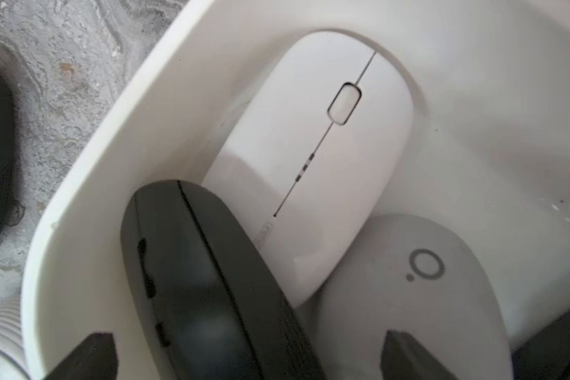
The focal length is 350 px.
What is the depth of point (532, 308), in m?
0.134
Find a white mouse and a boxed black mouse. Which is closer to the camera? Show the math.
White mouse: pixel (323, 148), depth: about 12.1 cm
Boxed black mouse: pixel (221, 320), depth: about 9.2 cm
Depths: 9.2 < 12.1
Closer to the camera: boxed black mouse
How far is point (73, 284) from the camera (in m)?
0.107
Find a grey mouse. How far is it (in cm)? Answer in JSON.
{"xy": [419, 277], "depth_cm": 11.4}
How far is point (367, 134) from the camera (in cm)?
12.1
